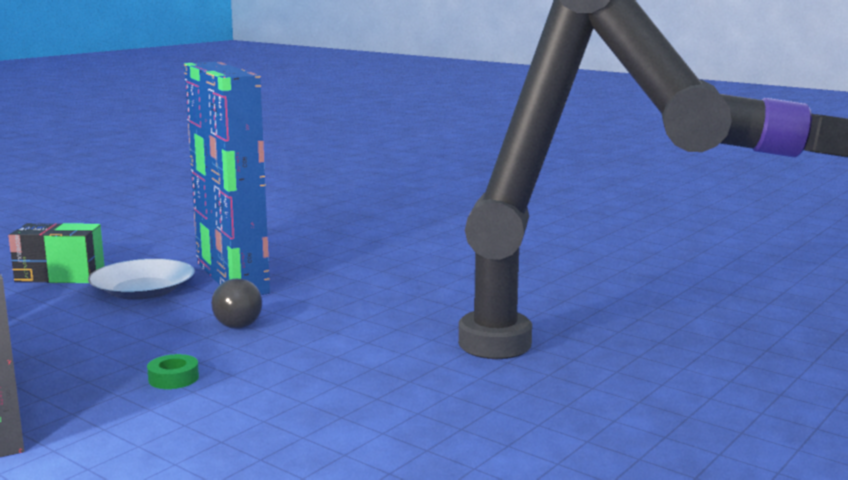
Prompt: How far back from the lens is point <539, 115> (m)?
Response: approx. 1.14 meters

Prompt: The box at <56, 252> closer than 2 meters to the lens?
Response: yes

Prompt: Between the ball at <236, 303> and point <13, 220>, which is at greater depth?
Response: point <13, 220>

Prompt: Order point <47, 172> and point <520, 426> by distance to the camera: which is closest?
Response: point <520, 426>

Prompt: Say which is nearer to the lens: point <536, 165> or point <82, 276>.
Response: point <536, 165>

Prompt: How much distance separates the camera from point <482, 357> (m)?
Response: approx. 1.22 meters

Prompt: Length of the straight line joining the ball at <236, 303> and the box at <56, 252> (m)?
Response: approx. 0.37 meters

